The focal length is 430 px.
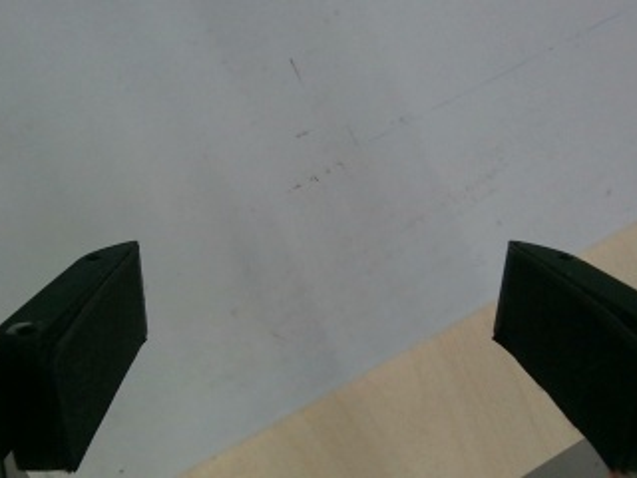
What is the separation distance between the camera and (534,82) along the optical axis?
28.5cm

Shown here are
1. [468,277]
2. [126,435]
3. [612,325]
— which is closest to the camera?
[612,325]

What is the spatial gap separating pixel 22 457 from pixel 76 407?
10mm

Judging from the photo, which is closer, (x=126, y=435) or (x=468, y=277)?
(x=126, y=435)

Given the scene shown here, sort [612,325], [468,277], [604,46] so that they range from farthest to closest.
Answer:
[604,46]
[468,277]
[612,325]

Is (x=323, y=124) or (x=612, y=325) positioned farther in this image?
(x=323, y=124)

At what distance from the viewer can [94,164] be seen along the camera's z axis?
234mm

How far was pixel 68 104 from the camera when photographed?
23.3 centimetres

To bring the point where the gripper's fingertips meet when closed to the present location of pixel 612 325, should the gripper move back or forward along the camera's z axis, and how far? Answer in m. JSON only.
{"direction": "back", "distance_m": 0.043}

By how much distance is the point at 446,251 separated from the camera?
269 mm

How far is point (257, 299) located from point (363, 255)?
0.220ft

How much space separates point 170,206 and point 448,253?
16.7cm

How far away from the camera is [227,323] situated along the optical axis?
9.57 inches

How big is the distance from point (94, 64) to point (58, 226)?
0.095 m

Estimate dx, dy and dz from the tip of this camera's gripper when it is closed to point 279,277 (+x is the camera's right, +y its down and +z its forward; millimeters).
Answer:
(-21, 16, 137)

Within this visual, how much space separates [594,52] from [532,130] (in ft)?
0.224

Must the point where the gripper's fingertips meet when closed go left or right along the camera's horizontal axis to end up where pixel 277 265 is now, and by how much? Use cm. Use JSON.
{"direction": "left", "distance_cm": 2.3}

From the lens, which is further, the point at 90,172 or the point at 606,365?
the point at 90,172

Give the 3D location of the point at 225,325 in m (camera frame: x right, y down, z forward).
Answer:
(-0.053, 0.049, 0.243)

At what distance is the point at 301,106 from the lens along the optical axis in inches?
10.11

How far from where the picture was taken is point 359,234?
25.9 cm

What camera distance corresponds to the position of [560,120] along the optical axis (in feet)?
0.939

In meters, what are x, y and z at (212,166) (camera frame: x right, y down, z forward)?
(-0.062, -0.042, 0.246)

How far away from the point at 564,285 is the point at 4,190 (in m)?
0.263

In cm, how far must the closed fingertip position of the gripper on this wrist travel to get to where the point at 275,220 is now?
14.1

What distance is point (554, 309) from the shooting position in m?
0.082

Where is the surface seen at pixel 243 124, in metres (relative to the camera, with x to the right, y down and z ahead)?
(-0.044, -0.067, 0.250)
